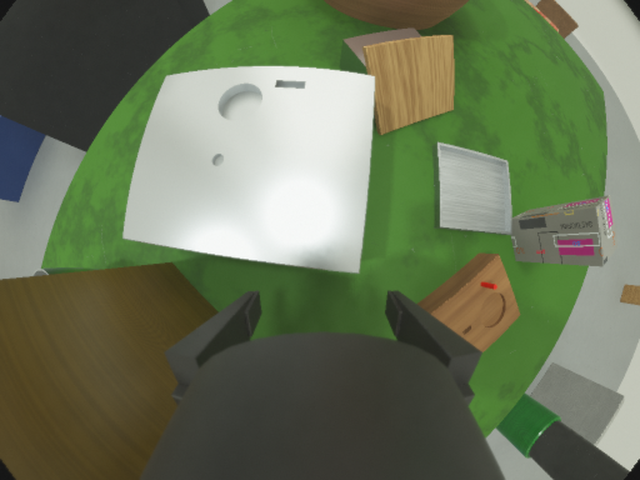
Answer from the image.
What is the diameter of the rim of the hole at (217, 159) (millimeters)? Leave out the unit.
7
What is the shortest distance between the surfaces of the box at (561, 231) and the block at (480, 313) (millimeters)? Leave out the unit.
41
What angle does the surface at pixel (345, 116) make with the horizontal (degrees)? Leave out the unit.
0
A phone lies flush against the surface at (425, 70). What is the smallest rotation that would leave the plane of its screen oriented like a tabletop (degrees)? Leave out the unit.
52
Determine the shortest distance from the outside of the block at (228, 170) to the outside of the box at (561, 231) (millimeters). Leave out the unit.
165
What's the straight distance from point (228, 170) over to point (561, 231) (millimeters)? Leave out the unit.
246
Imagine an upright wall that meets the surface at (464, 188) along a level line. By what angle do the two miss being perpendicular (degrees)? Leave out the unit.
0
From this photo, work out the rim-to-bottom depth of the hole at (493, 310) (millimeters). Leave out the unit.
4
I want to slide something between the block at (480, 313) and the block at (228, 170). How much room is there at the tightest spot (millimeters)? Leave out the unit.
70
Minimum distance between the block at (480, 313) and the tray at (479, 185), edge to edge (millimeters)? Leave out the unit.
20
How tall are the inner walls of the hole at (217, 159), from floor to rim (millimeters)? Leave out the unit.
4
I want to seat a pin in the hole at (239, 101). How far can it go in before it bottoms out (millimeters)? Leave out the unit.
8
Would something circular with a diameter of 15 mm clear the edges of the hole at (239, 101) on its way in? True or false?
true
